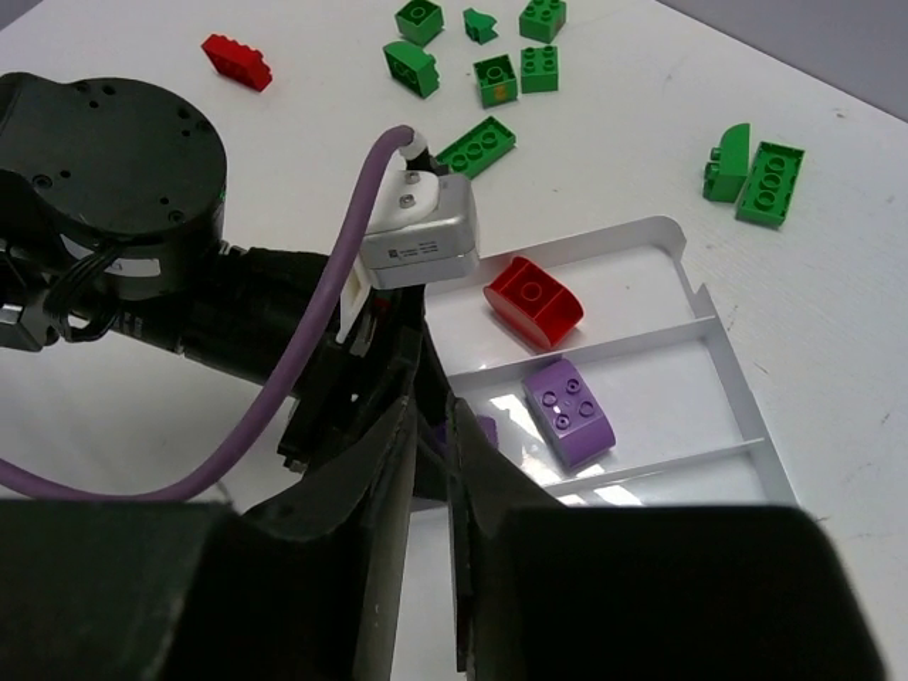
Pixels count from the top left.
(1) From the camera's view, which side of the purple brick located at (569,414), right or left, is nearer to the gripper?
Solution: left
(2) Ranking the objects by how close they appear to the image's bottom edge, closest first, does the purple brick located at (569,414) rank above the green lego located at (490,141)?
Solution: yes
